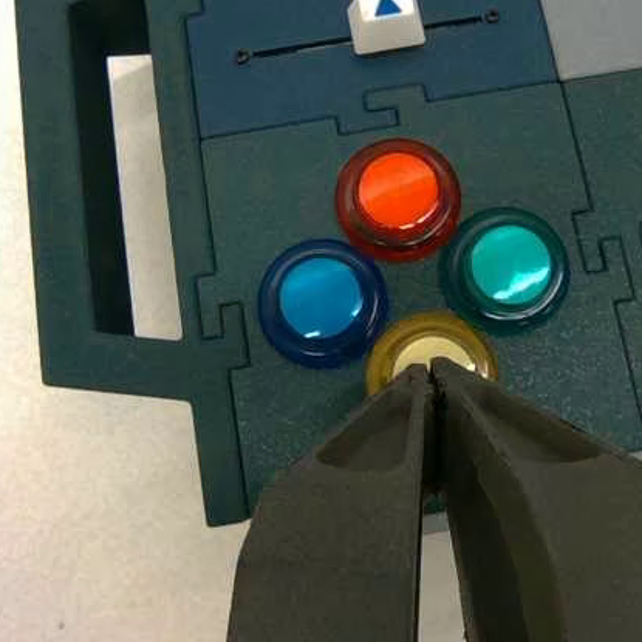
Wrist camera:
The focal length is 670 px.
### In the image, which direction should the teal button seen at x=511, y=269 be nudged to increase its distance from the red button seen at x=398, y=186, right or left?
right

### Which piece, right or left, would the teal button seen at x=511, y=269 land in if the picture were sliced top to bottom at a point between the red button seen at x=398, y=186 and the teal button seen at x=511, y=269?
right

